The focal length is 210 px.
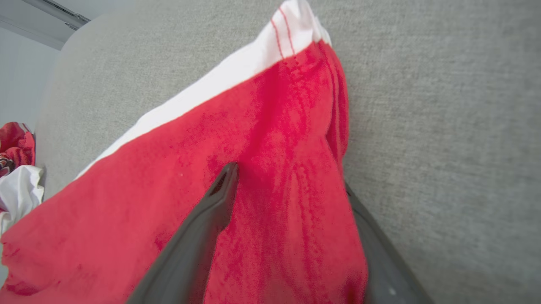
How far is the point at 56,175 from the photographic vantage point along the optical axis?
25.7 centimetres

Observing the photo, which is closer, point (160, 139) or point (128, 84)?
point (160, 139)

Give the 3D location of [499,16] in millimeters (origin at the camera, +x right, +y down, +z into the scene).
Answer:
(101, -60, 86)

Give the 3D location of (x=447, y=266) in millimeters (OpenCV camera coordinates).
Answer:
(66, 43, 76)

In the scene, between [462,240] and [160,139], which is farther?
[160,139]

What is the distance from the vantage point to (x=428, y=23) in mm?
98

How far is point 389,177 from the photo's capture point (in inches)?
3.54

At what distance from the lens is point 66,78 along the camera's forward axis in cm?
31.4

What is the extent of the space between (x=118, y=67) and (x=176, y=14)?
3.57 inches

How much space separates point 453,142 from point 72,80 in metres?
0.436

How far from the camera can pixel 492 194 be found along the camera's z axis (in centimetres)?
7.4

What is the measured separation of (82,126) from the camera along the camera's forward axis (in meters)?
0.240

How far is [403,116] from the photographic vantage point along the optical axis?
3.65 inches

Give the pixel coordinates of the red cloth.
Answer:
(254,147)

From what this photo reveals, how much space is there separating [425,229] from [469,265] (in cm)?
1.8

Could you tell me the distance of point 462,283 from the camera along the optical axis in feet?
0.238

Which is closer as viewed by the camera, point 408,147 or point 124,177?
point 408,147
